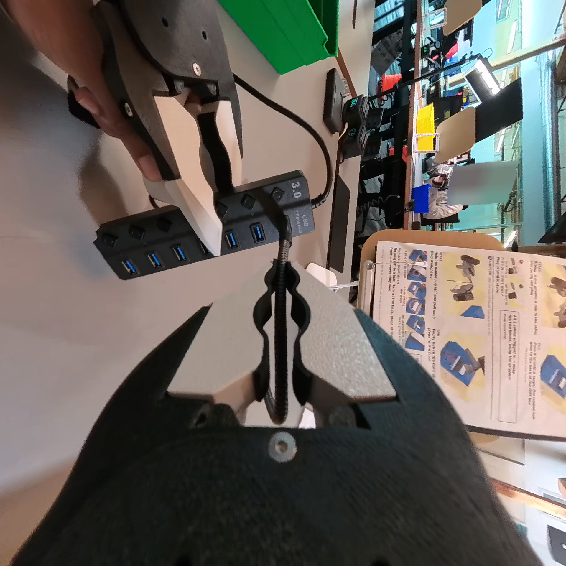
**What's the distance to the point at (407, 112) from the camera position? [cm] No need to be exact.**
186 cm

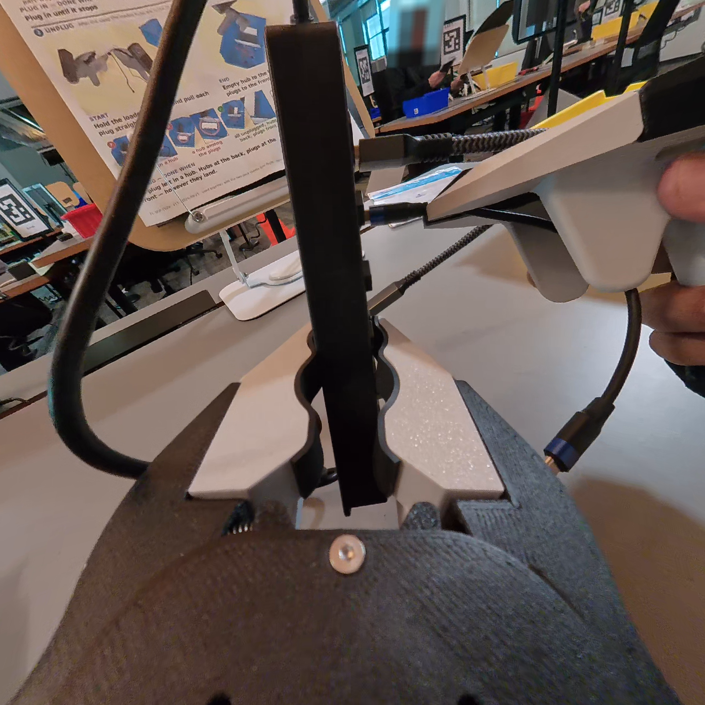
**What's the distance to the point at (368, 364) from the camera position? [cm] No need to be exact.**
11 cm

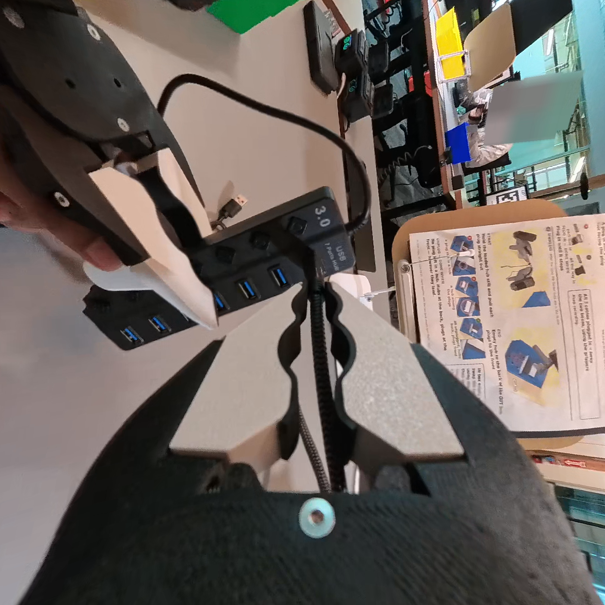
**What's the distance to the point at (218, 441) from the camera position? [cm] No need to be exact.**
7 cm

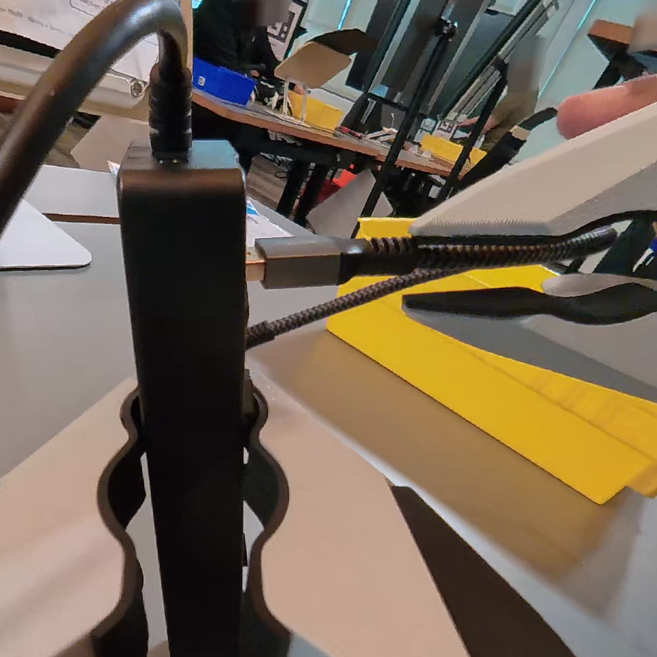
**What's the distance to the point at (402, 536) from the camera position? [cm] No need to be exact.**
8 cm

